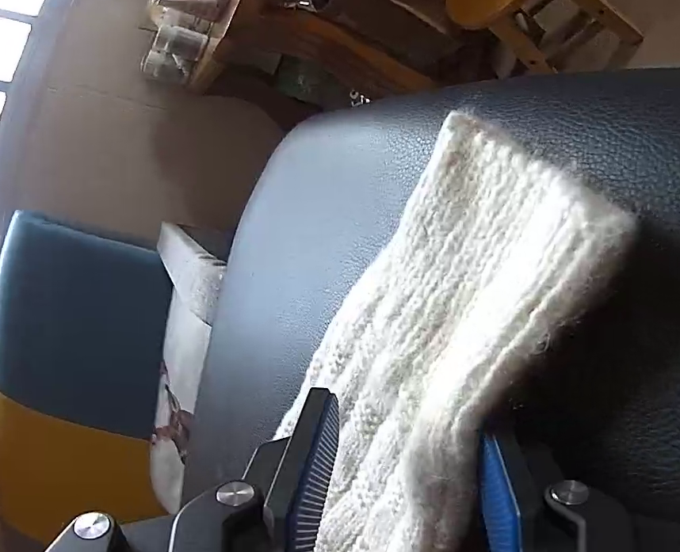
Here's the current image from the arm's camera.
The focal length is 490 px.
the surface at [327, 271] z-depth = 9.2 in
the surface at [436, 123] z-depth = 7.1 in
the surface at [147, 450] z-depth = 36.8 in
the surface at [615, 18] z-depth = 25.1 in
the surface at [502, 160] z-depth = 5.1 in
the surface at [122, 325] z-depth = 35.3 in
